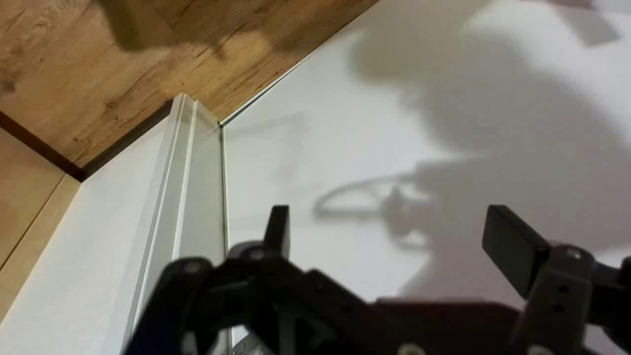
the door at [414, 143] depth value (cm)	64.4
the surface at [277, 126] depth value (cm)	102.5
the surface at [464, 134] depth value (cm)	59.0
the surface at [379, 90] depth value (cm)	84.1
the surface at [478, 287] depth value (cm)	41.2
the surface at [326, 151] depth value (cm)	79.0
